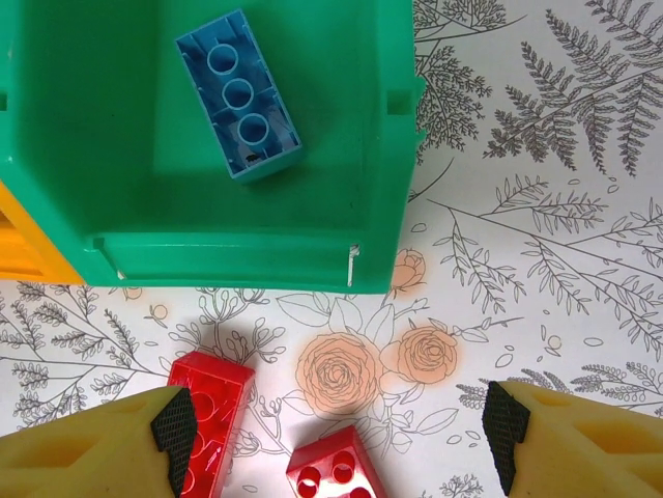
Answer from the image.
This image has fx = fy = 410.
To blur out the red lego @ (220, 384) for privacy, which half of the image should I blur, left or right? Format: JSON Answer: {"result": "left"}
Swiping the red lego @ (220, 384) away from the gripper: right or left, from the camera's view? Format: JSON Answer: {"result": "left"}
From the camera's view, if a tape measure were pulled out from the gripper to reach the blue brick @ (233, 82), which way would it extend, left or right? Format: JSON Answer: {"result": "left"}
